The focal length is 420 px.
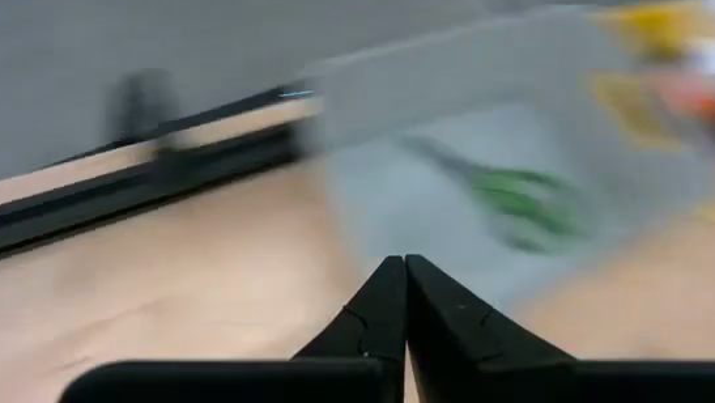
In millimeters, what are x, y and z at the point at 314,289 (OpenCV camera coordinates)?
(-24, 49, 238)

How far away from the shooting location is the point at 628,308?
259 millimetres

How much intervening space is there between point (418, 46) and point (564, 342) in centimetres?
18.8

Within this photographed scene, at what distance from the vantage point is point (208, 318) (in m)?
0.224

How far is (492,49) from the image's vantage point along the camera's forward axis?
0.826ft

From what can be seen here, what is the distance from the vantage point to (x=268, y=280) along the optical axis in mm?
236

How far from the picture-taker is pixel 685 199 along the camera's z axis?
0.299m

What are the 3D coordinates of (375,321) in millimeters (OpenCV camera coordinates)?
(3, 20, 69)

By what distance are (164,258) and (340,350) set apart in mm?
201

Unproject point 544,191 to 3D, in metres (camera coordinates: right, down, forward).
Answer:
(0.126, -0.007, 0.280)

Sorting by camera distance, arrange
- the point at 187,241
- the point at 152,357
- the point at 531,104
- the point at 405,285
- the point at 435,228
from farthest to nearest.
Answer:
the point at 531,104 > the point at 435,228 > the point at 187,241 > the point at 152,357 > the point at 405,285

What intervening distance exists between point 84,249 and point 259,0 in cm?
105.8

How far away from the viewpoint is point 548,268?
0.854ft

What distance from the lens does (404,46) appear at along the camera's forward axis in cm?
21.8

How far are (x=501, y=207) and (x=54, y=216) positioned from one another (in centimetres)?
25.3

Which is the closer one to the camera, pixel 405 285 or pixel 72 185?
pixel 405 285

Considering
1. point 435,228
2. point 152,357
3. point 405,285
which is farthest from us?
point 435,228

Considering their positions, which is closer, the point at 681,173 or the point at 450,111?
the point at 681,173

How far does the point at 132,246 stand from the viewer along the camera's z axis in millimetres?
233

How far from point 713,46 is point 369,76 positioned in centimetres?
30.4

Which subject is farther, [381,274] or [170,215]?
[170,215]

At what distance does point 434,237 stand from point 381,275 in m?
0.174

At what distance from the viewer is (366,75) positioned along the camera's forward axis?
22.3 cm
